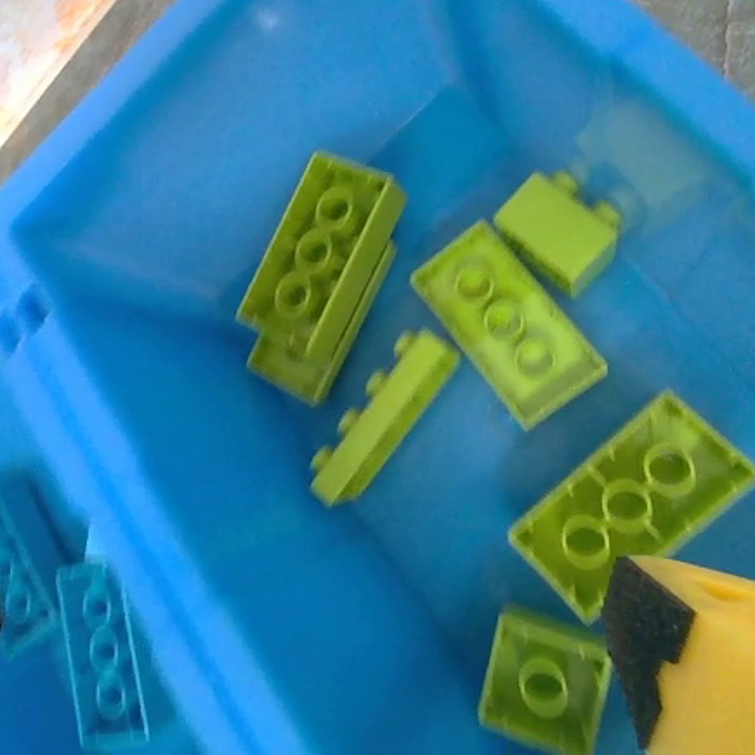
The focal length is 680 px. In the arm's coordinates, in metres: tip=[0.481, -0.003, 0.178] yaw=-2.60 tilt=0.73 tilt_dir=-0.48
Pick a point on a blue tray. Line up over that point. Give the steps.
Blue tray: pixel (453, 56)
Spot straight below the gripper: (488, 498)
Error right in the picture ≈ 0.000 m
Error up in the picture ≈ 0.147 m
Picture right, in the arm's axes = (cos(yaw), sin(yaw)) = (cos(-2.60), sin(-2.60)) = (-0.857, -0.516)
Picture up, in the arm's axes = (-sin(yaw), cos(yaw)) = (0.516, -0.857)
Move = error right · picture right + error up · picture up = 0.000 · (-0.857, -0.516) + 0.147 · (0.516, -0.857) = (0.076, -0.126) m
Target = tip + move = (0.481, -0.003) + (0.076, -0.126) = (0.557, -0.129) m
Length of the move = √(0.076² + (-0.126)²) = 0.147 m
Already lined up (within 0.02 m)? 0.147 ≥ 0.02, so no
